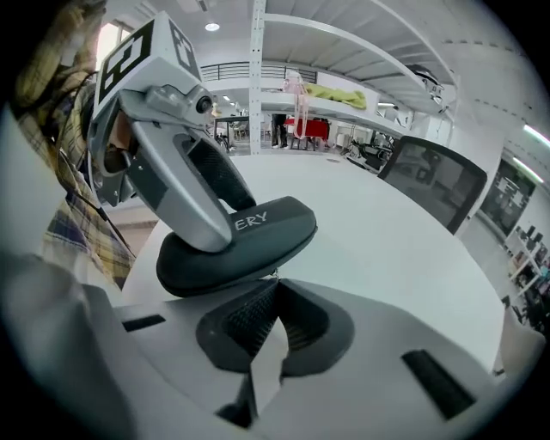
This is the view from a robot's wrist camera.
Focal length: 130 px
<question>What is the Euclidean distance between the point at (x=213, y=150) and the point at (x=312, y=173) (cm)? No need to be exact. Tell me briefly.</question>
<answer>About 32 centimeters apart.</answer>
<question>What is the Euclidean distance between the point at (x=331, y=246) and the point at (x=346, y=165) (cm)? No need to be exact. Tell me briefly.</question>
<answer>About 46 centimeters apart.</answer>
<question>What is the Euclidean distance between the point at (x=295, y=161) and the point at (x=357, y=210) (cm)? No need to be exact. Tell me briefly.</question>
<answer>About 33 centimeters apart.</answer>
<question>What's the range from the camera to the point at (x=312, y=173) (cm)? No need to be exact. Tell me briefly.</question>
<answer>About 39 centimeters from the camera.</answer>
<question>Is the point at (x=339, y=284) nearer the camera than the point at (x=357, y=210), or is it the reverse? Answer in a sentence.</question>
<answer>Pretty sure it's the point at (x=339, y=284).</answer>
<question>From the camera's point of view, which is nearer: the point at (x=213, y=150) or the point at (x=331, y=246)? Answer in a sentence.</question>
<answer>The point at (x=213, y=150) is closer to the camera.</answer>
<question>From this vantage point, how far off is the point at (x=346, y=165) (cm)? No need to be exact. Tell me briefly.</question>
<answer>Estimated at 49 centimeters.</answer>
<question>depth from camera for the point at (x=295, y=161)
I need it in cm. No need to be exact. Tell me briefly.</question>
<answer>Roughly 48 centimeters.</answer>
